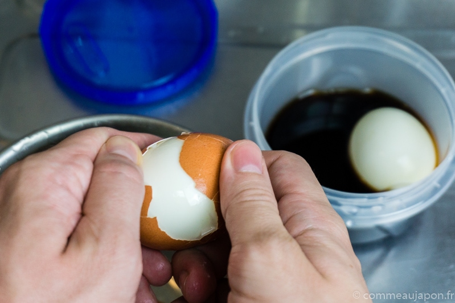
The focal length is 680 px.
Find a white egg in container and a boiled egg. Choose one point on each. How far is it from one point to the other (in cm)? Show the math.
White egg in container: pixel (391, 149), depth ≈ 32.5 cm
Boiled egg: pixel (181, 191), depth ≈ 25.5 cm
Offset across the image ≈ 9.6 cm
Depth offset = 32.5 - 25.5 = 7.0 cm
Straight-line distance = √(offset across the image² + depth offset²) = √(9.6² + 7.0²) = 11.9 cm
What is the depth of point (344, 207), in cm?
30.5
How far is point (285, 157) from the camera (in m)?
0.271
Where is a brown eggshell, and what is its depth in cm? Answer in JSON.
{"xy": [205, 181], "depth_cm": 25.7}
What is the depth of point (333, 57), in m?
0.369
